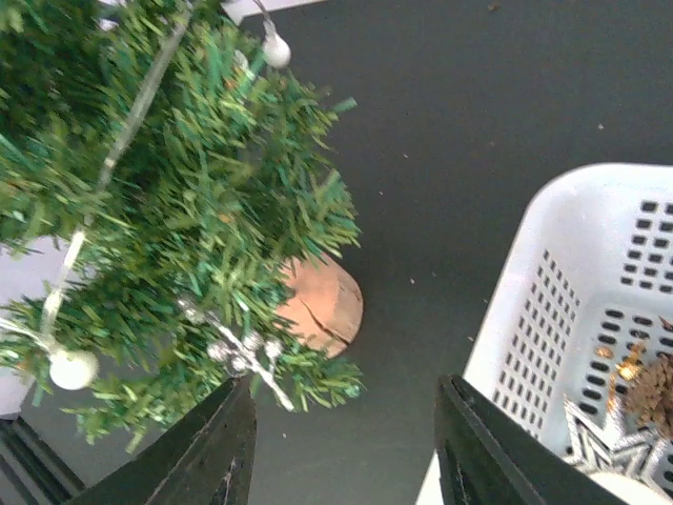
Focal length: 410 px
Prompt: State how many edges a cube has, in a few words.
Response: Twelve edges

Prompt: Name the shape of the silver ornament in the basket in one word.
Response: Star

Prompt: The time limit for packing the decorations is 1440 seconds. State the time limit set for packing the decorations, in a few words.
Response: 1440 seconds

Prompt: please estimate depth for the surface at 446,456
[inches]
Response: 3.3in, roughly.

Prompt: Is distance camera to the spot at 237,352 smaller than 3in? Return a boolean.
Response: false

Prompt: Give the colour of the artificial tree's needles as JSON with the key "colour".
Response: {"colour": "green"}

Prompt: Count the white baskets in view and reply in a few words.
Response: One basket

